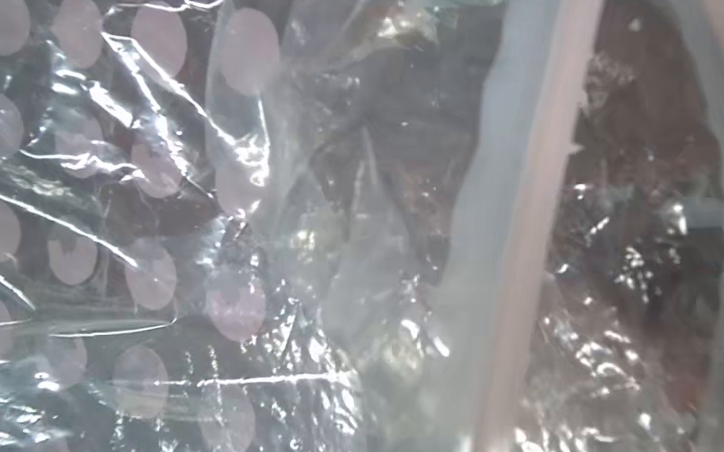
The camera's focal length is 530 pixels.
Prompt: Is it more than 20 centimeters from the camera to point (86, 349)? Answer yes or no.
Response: Yes.

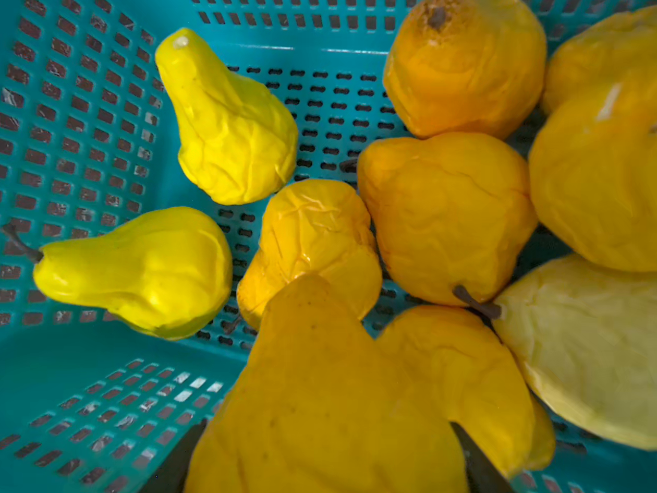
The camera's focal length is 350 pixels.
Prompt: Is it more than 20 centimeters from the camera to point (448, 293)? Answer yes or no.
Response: No.

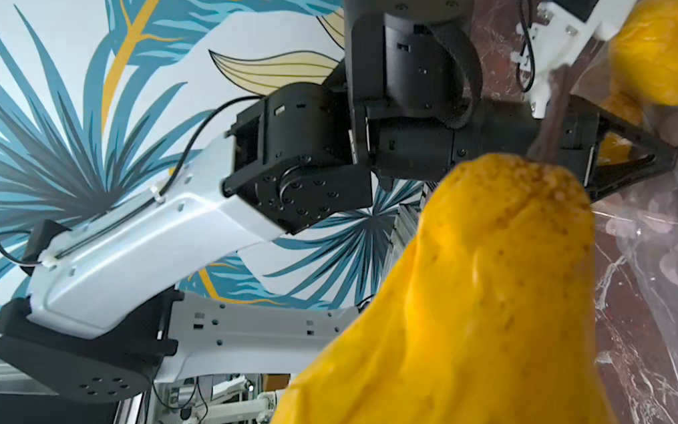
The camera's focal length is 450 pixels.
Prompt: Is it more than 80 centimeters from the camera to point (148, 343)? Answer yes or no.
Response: No.

